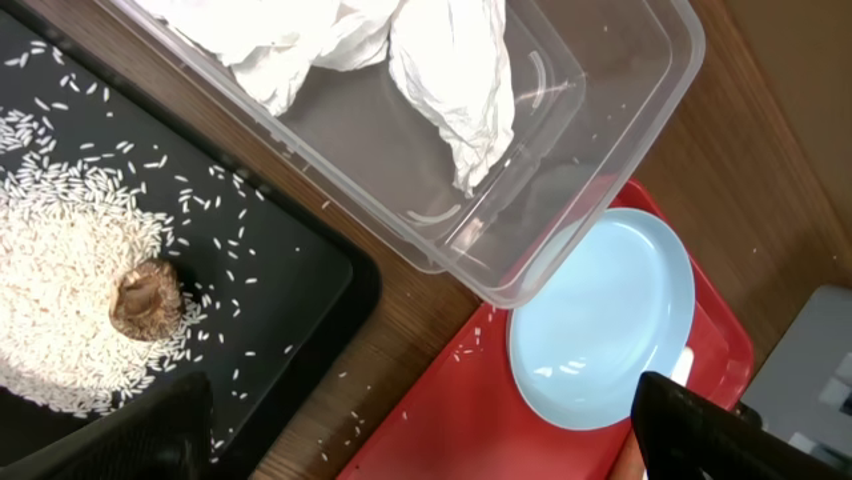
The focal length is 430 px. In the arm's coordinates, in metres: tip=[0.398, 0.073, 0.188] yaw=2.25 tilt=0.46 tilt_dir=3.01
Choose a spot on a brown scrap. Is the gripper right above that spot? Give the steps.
Brown scrap: pixel (143, 296)
Going straight down, the gripper lands at: (322, 251)
Error right in the image ≈ -0.096 m
Error up in the image ≈ -0.015 m
Image right, in the arm's axes = (cos(yaw), sin(yaw)) = (cos(2.25), sin(2.25)) = (-0.628, 0.778)
Image up, in the arm's axes = (-sin(yaw), cos(yaw)) = (-0.778, -0.628)
Move = error right × image right + error up × image up = -0.096 × (-0.628, 0.778) + (-0.015) × (-0.778, -0.628) = (0.072, -0.065) m
Goal = tip + move = (0.398, 0.073) + (0.072, -0.065) = (0.470, 0.008) m
Distance to move = √(0.072² + (-0.065)²) = 0.097 m
Lined up (within 0.02 m)? 0.097 ≥ 0.02, so no
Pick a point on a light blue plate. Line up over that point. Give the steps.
Light blue plate: pixel (605, 320)
Going straight down, the gripper lands at: (322, 251)
Error right in the image ≈ 0.233 m
Error up in the image ≈ -0.071 m
Image right, in the arm's axes = (cos(yaw), sin(yaw)) = (cos(2.25), sin(2.25)) = (-0.628, 0.778)
Image up, in the arm's axes = (-sin(yaw), cos(yaw)) = (-0.778, -0.628)
Move = error right × image right + error up × image up = 0.233 × (-0.628, 0.778) + (-0.071) × (-0.778, -0.628) = (-0.091, 0.226) m
Goal = tip + move = (0.398, 0.073) + (-0.091, 0.226) = (0.307, 0.299) m
Distance to move = √((-0.091)² + 0.226²) = 0.244 m
Lined up before moving (within 0.02 m)? 0.244 ≥ 0.02, so no
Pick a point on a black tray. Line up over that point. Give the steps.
Black tray: pixel (293, 267)
Going straight down, the gripper lands at: (322, 251)
Error right in the image ≈ -0.018 m
Error up in the image ≈ -0.009 m
Image right, in the arm's axes = (cos(yaw), sin(yaw)) = (cos(2.25), sin(2.25)) = (-0.628, 0.778)
Image up, in the arm's axes = (-sin(yaw), cos(yaw)) = (-0.778, -0.628)
Move = error right × image right + error up × image up = -0.018 × (-0.628, 0.778) + (-0.009) × (-0.778, -0.628) = (0.018, -0.008) m
Goal = tip + move = (0.398, 0.073) + (0.018, -0.008) = (0.416, 0.065) m
Distance to move = √(0.018² + (-0.008)²) = 0.01970 m
Lined up before moving (within 0.02 m)? 0.01970 < 0.02, so yes
